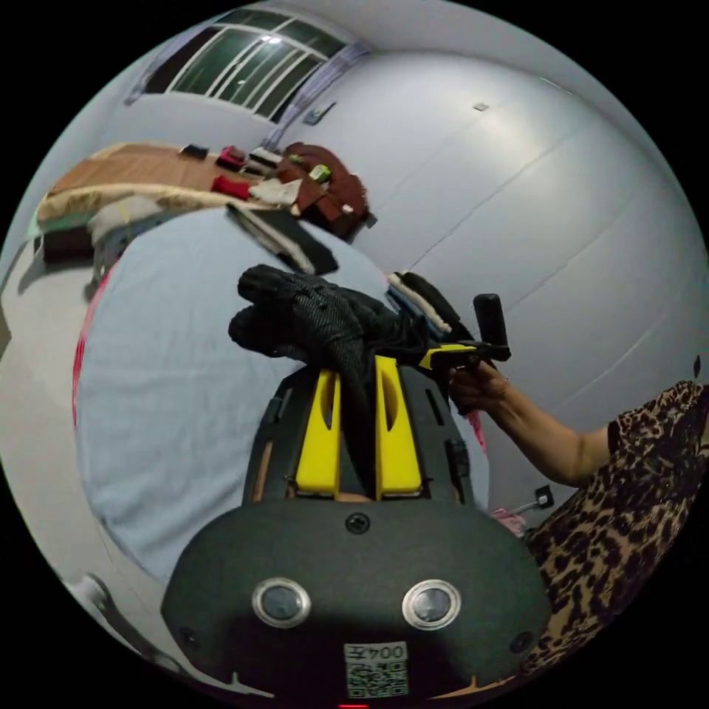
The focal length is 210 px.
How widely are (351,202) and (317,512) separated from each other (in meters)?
1.975

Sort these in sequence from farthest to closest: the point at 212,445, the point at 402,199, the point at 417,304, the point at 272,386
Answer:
the point at 402,199, the point at 417,304, the point at 272,386, the point at 212,445

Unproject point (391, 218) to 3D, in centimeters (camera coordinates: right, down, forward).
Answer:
(24.2, -112.6, 138.7)

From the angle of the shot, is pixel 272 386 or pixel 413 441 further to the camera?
pixel 272 386

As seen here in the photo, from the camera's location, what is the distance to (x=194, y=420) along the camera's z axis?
190mm

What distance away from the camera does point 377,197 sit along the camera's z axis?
1.404m

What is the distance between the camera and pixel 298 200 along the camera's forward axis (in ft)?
4.985

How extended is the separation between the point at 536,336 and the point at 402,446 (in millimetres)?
1362

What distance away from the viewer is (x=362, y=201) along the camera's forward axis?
55.91 inches

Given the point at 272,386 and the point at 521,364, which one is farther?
the point at 521,364

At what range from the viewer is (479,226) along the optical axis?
104.1 centimetres

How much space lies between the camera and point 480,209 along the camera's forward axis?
100.9cm

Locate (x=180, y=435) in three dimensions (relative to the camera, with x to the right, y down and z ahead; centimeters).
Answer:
(-20.1, 8.2, 16.9)

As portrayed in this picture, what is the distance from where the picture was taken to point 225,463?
0.628 ft

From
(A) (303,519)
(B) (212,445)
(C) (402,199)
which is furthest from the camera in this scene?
(C) (402,199)

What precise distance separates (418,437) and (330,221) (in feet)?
5.971

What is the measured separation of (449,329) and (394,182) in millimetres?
1397

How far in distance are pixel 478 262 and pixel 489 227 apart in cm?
25.9

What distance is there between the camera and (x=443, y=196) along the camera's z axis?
44.39 inches

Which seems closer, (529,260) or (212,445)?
(212,445)

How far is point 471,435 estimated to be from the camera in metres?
0.793

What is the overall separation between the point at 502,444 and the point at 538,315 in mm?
837

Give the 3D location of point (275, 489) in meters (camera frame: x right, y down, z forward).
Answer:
(-0.028, 0.043, 0.058)
